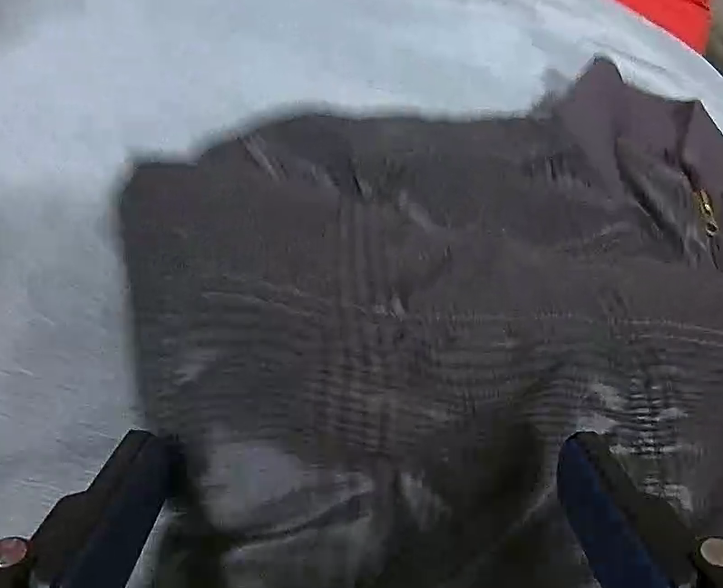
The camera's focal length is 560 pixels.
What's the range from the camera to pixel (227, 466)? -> 4.4 in.
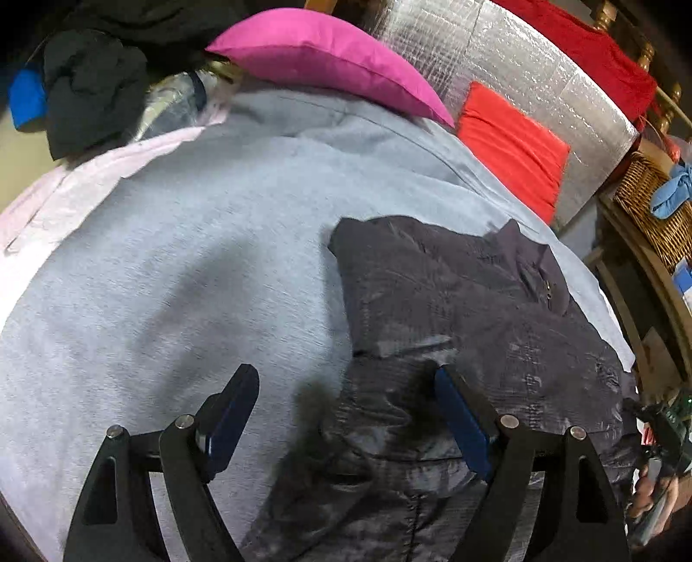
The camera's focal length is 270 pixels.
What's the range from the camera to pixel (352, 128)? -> 14.1 in.
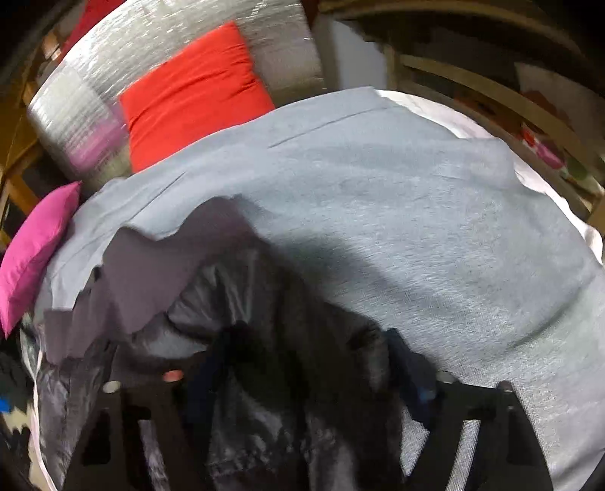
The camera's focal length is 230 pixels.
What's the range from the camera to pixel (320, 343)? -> 3.9 in.
